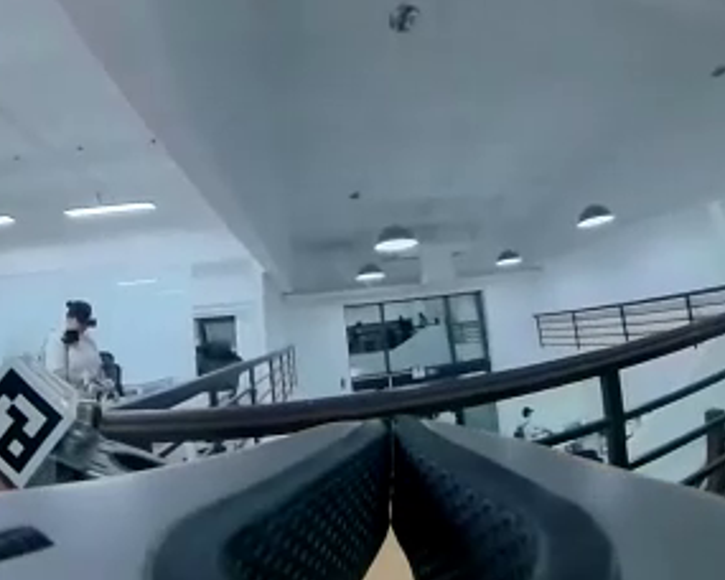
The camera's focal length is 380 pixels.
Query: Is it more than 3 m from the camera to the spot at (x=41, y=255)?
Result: yes
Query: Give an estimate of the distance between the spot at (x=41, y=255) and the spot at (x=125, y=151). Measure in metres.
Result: 2.509 m
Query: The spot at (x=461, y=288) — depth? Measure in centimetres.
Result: 752.6 cm
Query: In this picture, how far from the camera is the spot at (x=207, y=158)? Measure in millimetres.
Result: 1976 mm
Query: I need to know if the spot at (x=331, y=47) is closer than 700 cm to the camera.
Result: yes
